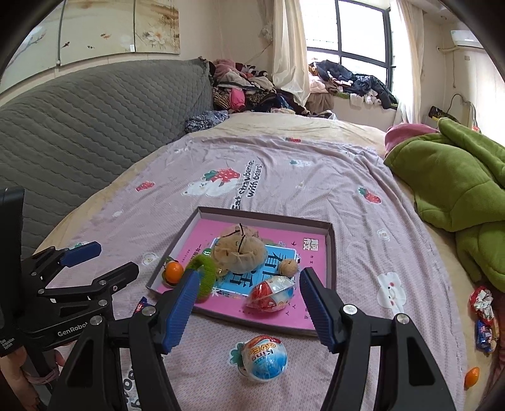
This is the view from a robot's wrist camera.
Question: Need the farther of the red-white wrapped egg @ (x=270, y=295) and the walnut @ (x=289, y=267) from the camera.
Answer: The walnut

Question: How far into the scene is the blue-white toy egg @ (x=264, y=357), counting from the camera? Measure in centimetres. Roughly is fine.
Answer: 17 cm

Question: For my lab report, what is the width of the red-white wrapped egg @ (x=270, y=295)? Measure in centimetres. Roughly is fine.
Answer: 6 cm

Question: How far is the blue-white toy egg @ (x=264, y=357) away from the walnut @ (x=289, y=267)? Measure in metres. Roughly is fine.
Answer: 0.16 m

